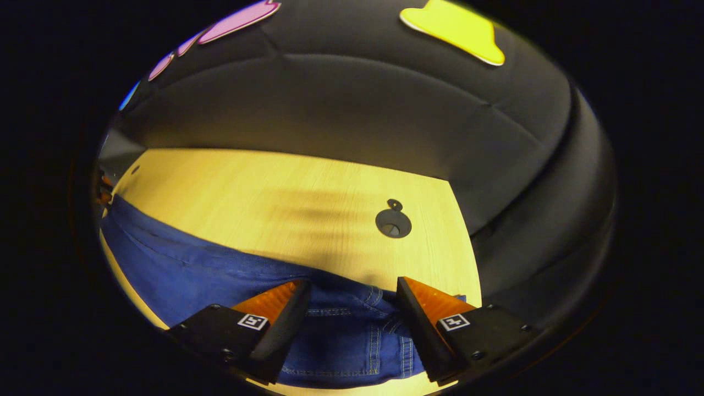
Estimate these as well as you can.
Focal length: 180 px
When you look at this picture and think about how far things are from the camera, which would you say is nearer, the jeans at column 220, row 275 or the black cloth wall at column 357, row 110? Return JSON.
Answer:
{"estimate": "jeans"}
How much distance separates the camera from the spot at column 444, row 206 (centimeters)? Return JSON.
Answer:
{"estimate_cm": 29.4}
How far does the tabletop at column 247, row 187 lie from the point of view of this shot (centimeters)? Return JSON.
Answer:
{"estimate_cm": 24.0}
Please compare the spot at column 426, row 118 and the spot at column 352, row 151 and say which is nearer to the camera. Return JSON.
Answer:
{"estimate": "spot at column 426, row 118"}
